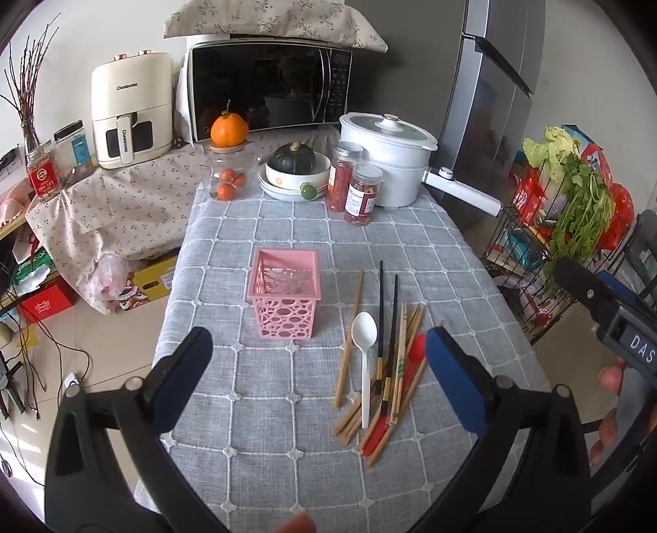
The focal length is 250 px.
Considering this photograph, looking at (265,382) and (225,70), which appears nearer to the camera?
(265,382)

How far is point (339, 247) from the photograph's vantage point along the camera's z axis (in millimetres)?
464

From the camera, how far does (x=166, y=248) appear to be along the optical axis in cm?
63.1

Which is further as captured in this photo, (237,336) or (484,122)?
(484,122)

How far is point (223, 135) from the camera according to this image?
0.440 m

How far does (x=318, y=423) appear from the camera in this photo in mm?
242

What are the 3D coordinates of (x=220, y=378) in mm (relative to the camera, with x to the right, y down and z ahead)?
(-119, 149, 269)

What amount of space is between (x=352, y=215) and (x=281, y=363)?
1.061 ft

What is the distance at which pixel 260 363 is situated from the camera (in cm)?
29.3

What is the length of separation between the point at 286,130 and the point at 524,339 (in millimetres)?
781

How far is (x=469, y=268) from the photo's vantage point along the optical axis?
452 millimetres

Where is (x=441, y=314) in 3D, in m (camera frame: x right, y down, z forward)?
(0.202, 0.092, 0.370)

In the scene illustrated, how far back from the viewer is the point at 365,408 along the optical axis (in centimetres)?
24.9

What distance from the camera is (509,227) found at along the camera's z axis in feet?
1.751

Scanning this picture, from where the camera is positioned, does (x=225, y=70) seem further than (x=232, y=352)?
Yes

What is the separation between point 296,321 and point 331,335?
0.218ft

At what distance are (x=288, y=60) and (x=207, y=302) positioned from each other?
1.927 ft
